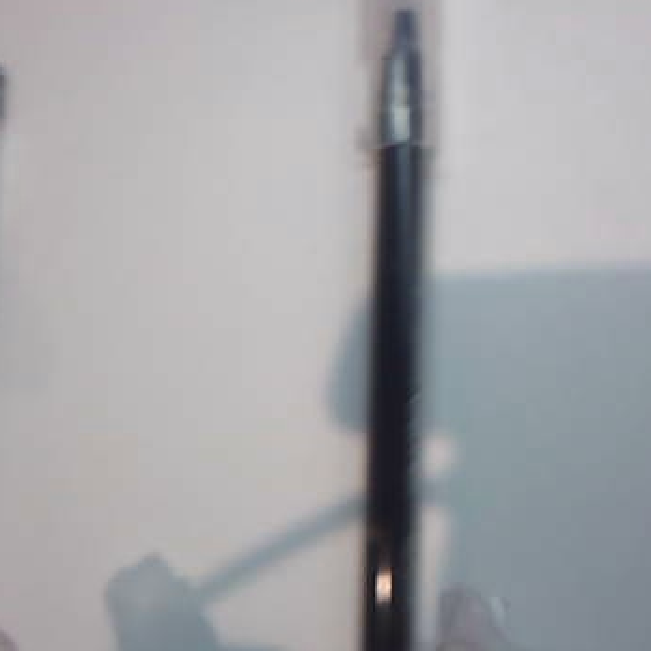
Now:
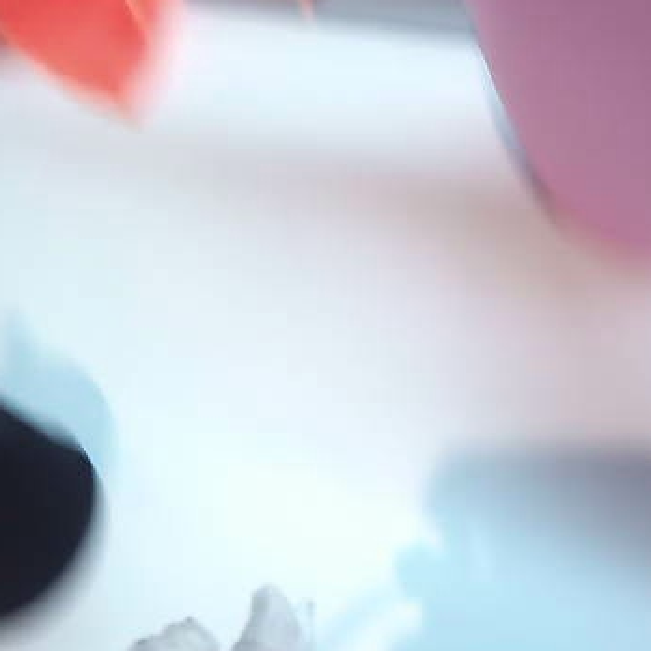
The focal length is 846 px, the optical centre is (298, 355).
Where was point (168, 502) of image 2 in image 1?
out of view
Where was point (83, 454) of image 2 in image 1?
out of view
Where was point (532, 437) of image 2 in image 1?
out of view
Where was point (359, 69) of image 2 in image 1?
out of view
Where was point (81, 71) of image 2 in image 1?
out of view
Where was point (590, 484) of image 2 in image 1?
out of view
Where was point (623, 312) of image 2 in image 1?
out of view
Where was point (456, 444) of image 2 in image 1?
out of view
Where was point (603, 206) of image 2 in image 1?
out of view
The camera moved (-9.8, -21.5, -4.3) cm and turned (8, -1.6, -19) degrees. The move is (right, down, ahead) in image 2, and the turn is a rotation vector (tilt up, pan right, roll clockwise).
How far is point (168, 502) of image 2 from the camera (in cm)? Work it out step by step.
Match in image 1: out of view, so can't triangulate
Depth ≈ 30.4 cm
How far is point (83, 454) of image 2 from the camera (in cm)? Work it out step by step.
Match in image 1: out of view, so can't triangulate
Depth ≈ 31.9 cm
